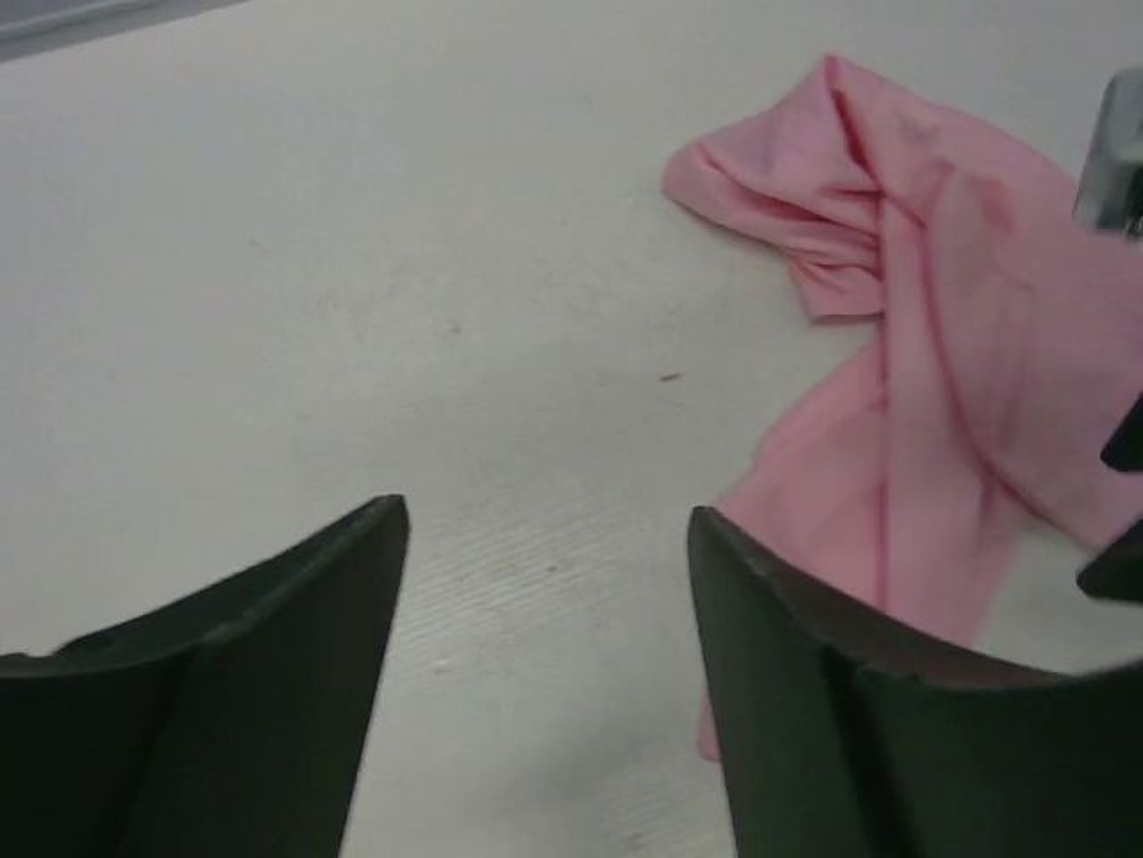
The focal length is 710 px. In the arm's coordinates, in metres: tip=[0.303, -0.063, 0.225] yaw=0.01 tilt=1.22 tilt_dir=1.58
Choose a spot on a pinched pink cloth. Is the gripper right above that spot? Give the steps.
Pinched pink cloth: pixel (899, 483)
Going straight down, the gripper lands at: (556, 612)
Gap right in the image ~ 0.181 m
Gap up in the image ~ 0.068 m
Image right, in the arm's axes = (cos(yaw), sin(yaw)) = (cos(0.01), sin(0.01)) = (1.000, 0.010)
Image up, in the arm's axes = (-sin(yaw), cos(yaw)) = (-0.010, 1.000)
Move = gap right * image right + gap up * image up = 0.181 * (1.000, 0.010) + 0.068 * (-0.010, 1.000) = (0.180, 0.070) m
Target = tip + move = (0.303, -0.063) + (0.180, 0.070) = (0.483, 0.007) m
Length of the move = sqrt(0.180**2 + 0.070**2) = 0.193 m
Lined up (within 0.02 m)? 0.193 >= 0.02, so no
